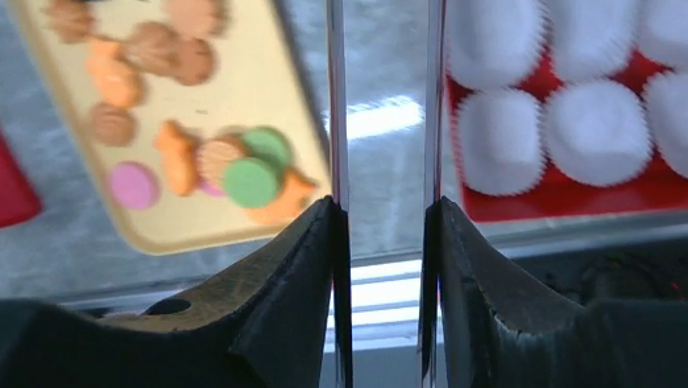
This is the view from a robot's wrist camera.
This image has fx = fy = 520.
<question>After exchanging the two side halves of this picture, would the right half contain the orange-brown cookie at (x=70, y=20)?</question>
<answer>Yes.</answer>
<question>Which way should I slide the crop box to centre the orange-brown cookie at (x=70, y=20), right or left?</question>
<answer>Left.</answer>
